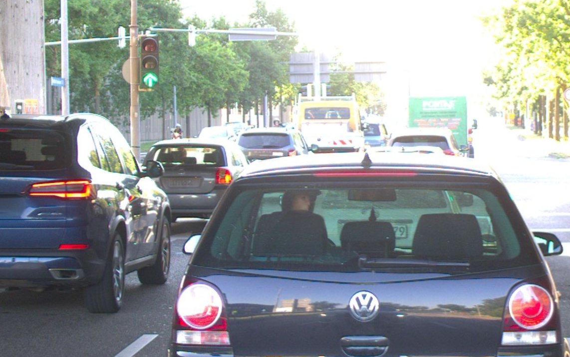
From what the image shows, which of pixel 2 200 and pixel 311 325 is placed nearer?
pixel 311 325

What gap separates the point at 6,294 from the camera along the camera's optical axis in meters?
14.4

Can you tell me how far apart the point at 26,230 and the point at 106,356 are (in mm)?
2149

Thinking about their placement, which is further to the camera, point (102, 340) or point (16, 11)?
point (16, 11)

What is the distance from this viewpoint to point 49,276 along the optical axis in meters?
13.8

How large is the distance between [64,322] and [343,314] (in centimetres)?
863

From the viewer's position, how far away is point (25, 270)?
13776mm

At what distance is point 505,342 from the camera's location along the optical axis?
6.03m

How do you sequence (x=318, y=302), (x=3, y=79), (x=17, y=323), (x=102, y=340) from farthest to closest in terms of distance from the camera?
(x=3, y=79) → (x=17, y=323) → (x=102, y=340) → (x=318, y=302)

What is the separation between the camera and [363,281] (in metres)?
6.09

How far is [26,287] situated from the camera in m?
14.1

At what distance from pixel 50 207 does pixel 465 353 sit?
27.1 feet

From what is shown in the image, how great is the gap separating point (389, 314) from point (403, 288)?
0.35ft

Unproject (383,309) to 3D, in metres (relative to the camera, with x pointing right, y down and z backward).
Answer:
(0.35, 0.46, -6.05)

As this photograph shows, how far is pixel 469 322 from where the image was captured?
6.13 metres

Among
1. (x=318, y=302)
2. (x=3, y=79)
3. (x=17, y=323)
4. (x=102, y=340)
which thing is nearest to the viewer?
(x=318, y=302)

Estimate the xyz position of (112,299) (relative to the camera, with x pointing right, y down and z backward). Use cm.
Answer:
(-146, 101, -1449)

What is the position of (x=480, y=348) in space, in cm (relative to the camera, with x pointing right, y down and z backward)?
(69, 59, -604)

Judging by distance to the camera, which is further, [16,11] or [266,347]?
[16,11]

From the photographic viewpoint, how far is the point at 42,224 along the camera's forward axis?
45.6ft

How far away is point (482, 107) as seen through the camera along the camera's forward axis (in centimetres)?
5119

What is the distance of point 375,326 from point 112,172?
870 cm

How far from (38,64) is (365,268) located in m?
23.4
